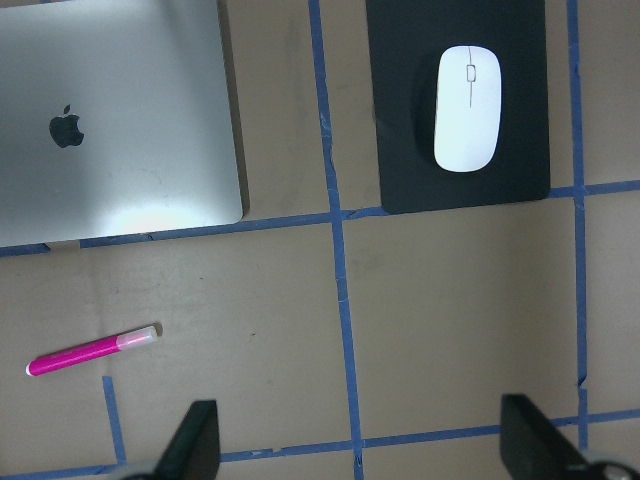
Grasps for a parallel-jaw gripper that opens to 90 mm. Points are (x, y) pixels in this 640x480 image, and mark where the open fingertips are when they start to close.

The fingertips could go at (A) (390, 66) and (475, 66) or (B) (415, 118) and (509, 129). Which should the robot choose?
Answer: B

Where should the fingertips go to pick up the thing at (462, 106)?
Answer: [[420, 110], [505, 111]]

